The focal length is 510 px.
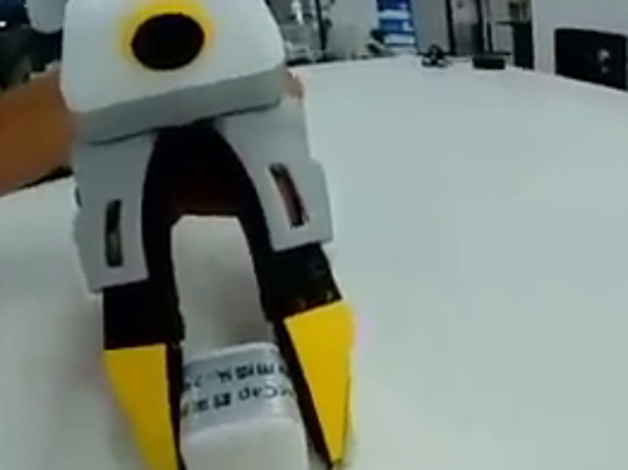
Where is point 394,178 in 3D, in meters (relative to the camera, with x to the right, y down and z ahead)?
(0.068, -0.048, 0.425)

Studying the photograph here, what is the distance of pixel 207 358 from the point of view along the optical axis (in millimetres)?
152

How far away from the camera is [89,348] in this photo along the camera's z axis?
0.744 ft

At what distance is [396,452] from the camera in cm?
15.6

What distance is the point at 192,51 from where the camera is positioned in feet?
0.441

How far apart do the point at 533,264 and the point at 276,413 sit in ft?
0.639

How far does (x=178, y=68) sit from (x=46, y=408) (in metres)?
0.152

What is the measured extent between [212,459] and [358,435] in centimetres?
5.9

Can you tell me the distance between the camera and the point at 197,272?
0.293m

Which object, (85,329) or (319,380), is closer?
(319,380)

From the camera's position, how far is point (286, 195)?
16.9cm

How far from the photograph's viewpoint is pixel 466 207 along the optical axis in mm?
352

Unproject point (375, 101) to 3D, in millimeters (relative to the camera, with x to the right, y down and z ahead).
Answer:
(102, -221, 814)

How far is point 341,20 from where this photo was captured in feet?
20.285

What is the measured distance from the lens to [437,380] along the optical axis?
18.8 cm

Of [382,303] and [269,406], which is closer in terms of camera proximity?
[269,406]

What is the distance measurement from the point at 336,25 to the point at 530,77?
5599 millimetres

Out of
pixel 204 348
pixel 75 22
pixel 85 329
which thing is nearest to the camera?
pixel 75 22

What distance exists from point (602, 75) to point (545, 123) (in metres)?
2.178

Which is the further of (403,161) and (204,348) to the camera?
(403,161)

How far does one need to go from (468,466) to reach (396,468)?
0.079 feet

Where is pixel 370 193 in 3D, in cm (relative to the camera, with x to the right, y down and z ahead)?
(4.4, -3.3, 39.4)

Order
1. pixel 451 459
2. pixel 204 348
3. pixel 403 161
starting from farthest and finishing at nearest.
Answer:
pixel 403 161, pixel 204 348, pixel 451 459
